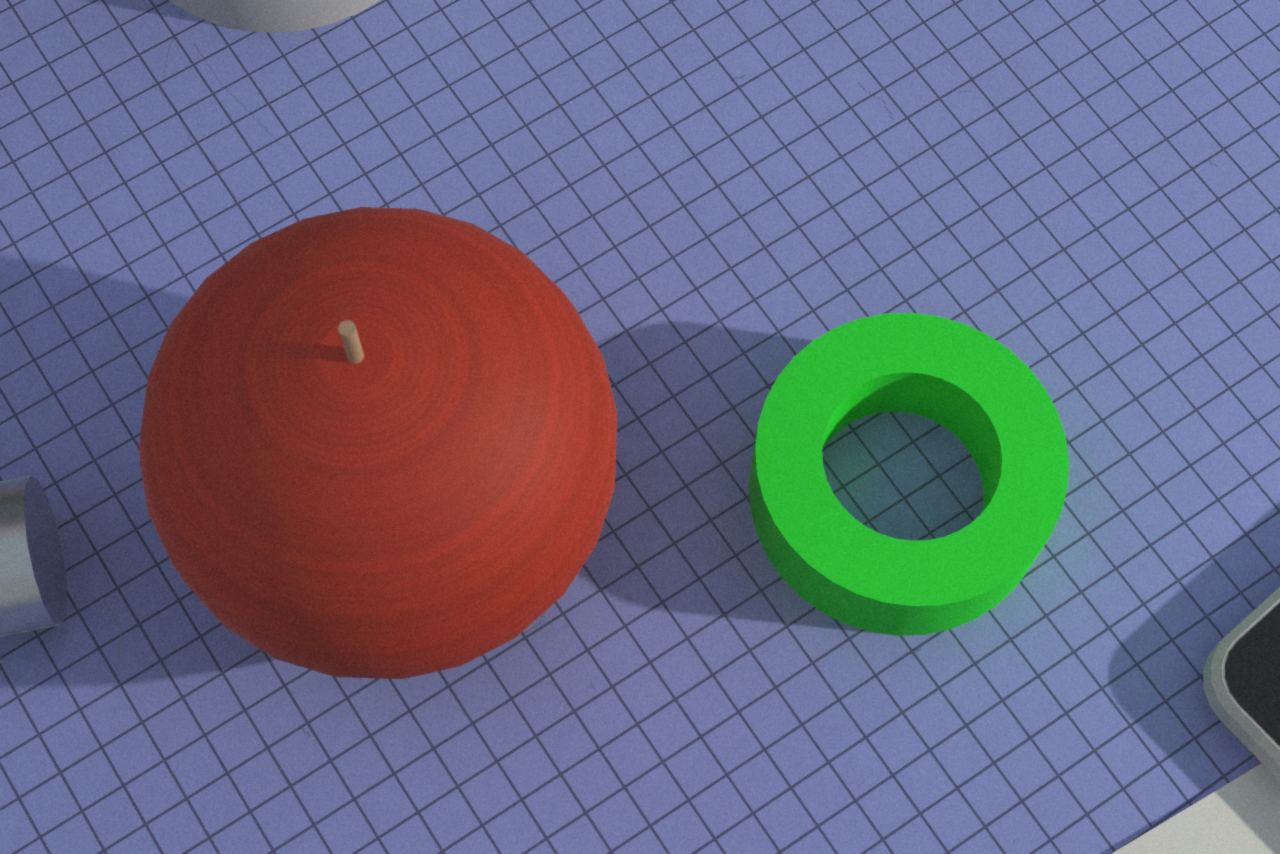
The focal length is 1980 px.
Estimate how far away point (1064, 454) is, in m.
0.35
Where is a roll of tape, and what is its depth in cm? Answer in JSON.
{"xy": [940, 391], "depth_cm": 36.1}
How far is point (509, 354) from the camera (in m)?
0.30
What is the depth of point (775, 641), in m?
0.36
